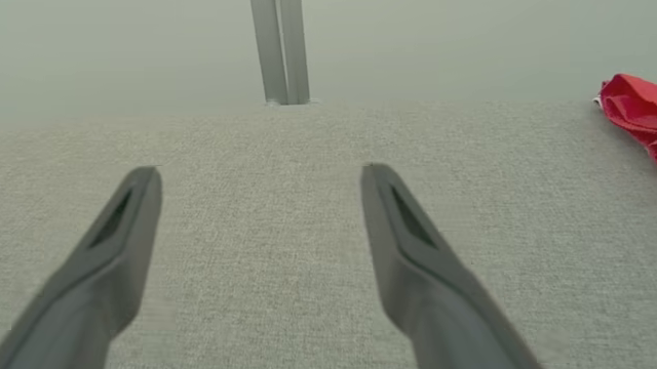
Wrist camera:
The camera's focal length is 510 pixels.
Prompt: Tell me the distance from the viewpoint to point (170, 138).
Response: 44.8 cm

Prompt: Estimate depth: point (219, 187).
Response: 36.6 cm

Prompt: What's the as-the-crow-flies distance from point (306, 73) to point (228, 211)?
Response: 49.7 cm

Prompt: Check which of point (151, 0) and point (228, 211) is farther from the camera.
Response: point (151, 0)

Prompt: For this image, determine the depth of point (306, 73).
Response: 79.6 cm

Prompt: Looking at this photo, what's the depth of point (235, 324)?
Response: 26.3 cm

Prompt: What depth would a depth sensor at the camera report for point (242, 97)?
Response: 83.9 cm

